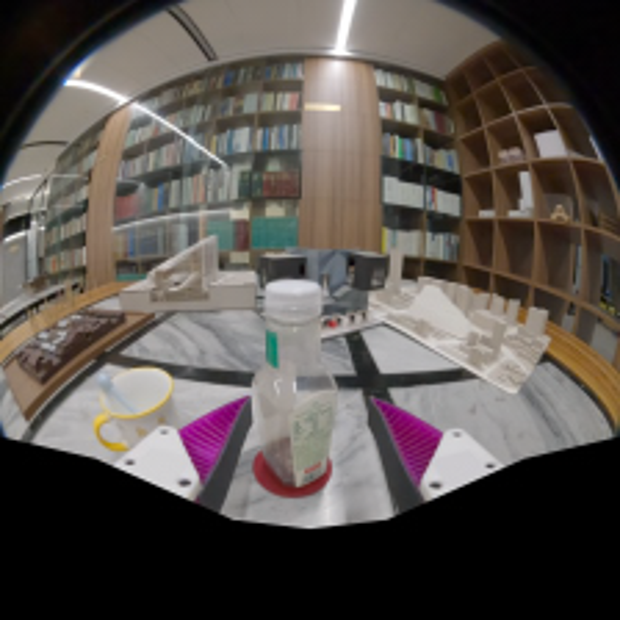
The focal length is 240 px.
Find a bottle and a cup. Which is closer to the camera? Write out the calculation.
Bottle: at (294, 394), depth ≈ 16.4 cm
Cup: at (150, 391), depth ≈ 23.8 cm
Depths: 16.4 < 23.8
Closer: bottle
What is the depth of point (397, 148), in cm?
187.7
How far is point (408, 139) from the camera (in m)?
1.840
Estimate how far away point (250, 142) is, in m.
1.860
